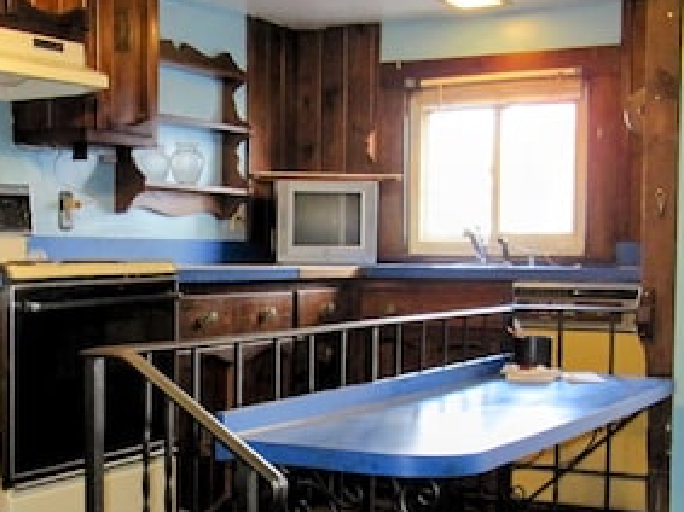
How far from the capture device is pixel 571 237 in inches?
228

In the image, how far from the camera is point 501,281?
492 centimetres

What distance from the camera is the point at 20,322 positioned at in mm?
3172

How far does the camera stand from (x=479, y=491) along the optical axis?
156 inches

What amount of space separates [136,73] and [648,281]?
6.02 ft

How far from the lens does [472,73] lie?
19.5ft

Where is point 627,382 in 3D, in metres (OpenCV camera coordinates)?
(0.78, 0.35, 3.38)

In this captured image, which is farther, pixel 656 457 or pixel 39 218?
pixel 39 218

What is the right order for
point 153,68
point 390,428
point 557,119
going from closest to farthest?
point 390,428 → point 153,68 → point 557,119

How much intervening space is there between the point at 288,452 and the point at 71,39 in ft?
6.72

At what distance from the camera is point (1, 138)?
13.3ft

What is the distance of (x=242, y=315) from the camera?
4.44m

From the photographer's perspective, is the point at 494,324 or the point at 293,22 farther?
the point at 293,22

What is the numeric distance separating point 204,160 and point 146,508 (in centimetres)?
361

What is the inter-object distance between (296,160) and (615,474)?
251 cm

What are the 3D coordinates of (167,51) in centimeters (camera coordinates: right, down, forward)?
(-75, -88, 514)

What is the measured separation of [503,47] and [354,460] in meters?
4.09

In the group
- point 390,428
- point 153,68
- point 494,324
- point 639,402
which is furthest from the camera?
point 494,324

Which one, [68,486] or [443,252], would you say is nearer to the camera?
[68,486]

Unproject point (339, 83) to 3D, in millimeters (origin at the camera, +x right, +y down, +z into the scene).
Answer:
(-21, -875, 6178)

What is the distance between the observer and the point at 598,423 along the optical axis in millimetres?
2797

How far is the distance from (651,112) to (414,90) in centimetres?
274

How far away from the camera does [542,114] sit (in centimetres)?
591
